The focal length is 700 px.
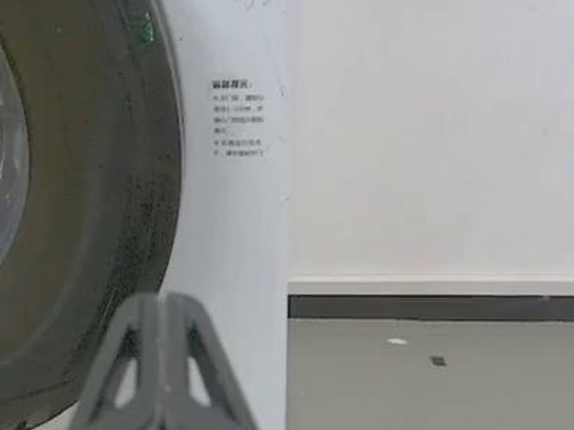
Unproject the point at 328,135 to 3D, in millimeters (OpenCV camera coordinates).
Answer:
(50, -101, 946)

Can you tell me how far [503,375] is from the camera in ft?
3.18

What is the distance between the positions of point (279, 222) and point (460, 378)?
607 mm

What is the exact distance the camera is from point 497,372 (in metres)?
0.97

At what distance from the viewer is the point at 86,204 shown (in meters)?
0.40

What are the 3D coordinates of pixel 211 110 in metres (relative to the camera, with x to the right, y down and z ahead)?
(-0.044, -0.060, 0.410)

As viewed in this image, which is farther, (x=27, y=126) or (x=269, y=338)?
(x=269, y=338)

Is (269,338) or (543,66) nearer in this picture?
(269,338)

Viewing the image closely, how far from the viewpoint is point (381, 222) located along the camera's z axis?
1.00m

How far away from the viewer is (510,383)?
3.121ft

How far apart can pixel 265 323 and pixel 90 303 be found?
0.12 m

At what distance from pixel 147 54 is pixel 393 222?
683mm

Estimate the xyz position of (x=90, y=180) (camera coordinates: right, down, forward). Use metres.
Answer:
(-0.113, -0.021, 0.394)

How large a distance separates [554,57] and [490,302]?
34.2 centimetres

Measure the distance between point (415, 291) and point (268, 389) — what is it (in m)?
0.58

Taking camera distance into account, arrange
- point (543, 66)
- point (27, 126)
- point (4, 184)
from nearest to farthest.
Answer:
point (27, 126) < point (4, 184) < point (543, 66)

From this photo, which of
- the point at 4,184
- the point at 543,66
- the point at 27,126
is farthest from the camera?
the point at 543,66

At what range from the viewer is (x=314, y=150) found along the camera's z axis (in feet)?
3.13

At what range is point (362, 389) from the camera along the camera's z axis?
0.93 m

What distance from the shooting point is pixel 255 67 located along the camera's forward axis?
400mm

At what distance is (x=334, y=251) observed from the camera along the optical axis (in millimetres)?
1017

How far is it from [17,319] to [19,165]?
106mm
